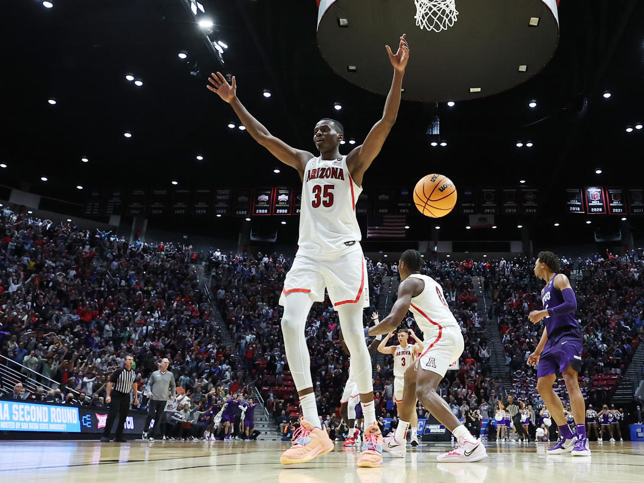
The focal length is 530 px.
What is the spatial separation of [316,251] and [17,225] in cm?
1925

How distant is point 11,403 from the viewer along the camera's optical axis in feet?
28.7

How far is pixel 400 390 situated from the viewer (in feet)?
26.2

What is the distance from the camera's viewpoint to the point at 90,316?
1677 centimetres

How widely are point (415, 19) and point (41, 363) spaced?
10957 millimetres

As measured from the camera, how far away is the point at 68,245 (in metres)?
19.9

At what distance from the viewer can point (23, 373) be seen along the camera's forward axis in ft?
38.9

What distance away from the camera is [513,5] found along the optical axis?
21.1 ft

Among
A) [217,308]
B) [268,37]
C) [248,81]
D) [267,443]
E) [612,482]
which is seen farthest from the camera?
[217,308]

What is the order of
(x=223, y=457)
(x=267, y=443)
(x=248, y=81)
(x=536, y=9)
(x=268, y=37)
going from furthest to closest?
(x=248, y=81), (x=268, y=37), (x=267, y=443), (x=536, y=9), (x=223, y=457)

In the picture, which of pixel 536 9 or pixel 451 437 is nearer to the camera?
pixel 536 9

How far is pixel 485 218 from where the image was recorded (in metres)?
23.4

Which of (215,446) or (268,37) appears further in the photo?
(268,37)

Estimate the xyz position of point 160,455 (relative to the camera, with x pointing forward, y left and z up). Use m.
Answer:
(3.92, 1.20, -1.60)

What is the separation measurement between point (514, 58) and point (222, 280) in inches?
703

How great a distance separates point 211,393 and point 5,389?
5.12 m

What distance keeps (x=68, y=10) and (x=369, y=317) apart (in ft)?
47.1

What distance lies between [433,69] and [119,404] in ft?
25.5

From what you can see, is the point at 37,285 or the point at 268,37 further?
the point at 37,285

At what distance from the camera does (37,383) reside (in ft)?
38.3

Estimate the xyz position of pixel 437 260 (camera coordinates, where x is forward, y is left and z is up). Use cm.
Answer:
(2832, -624, -102)

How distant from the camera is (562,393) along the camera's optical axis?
56.3ft

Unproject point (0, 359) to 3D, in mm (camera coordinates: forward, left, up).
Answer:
(11773, 7205, -2658)
